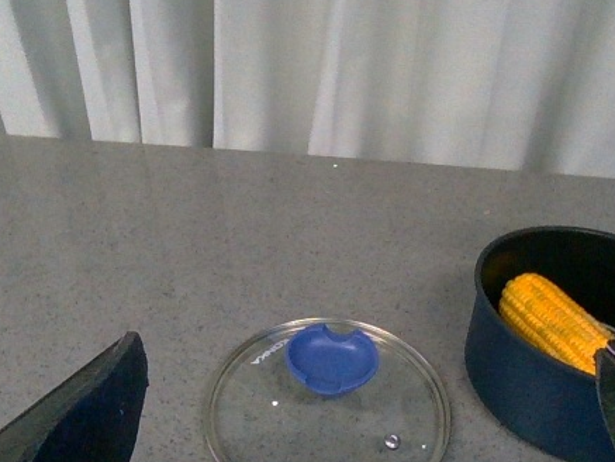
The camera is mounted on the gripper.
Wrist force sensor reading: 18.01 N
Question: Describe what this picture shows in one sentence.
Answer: A round lid with a blue knob lies on a grey tabletop beside a dark blue pot holding a yellow corn cob, with a pale curtain behind and dark gripper fingers at the left and right edges.

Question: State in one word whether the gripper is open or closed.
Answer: Open

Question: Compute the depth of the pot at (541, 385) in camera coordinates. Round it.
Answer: 34 cm

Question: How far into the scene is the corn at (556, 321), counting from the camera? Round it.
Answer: 39 cm

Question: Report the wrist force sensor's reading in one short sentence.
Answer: The wrist force sensor reads 18.01 N.

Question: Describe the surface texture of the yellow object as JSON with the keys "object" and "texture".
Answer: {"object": "corn cob", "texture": "bumpy rows of kernels"}

